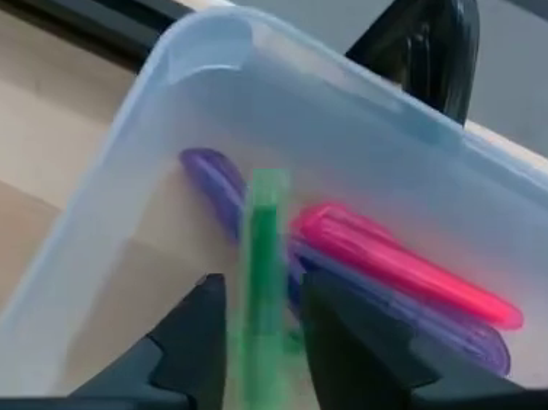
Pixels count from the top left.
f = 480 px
(1) Were this image turned on its side counterclockwise, would the green marker at (265, 322) be shown below or above the pink marker at (403, 274)?
Solution: Below
(2) If you reflected this image in a mirror held along its side edge, would the reflection show the green marker at (265, 322) to the right or left of the pink marker at (403, 274)?
Solution: Right
(3) Cropping in from just one edge, from which edge, bottom or top, would the green marker at (265, 322) survive longer than the purple marker at (230, 191)?
Solution: Top
